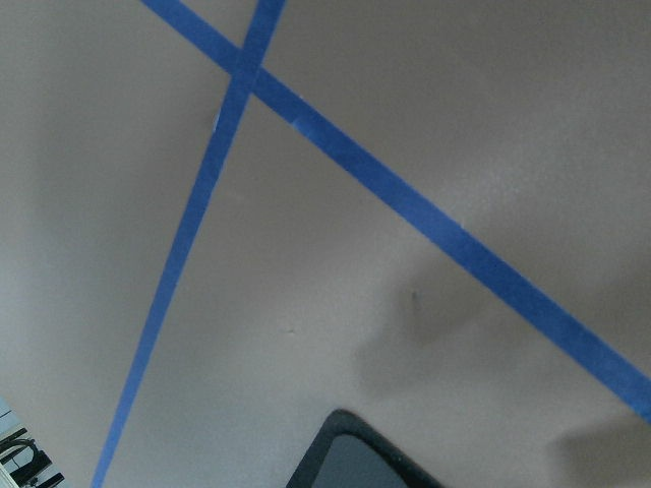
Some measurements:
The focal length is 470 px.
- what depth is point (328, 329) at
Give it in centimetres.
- 18.8 cm
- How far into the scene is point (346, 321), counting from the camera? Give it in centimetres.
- 18.2 cm
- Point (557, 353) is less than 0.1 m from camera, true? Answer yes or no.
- no
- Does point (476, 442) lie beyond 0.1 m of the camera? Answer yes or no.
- yes
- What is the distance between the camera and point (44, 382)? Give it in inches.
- 14.7 in
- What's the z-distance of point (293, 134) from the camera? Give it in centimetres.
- 16.7 cm
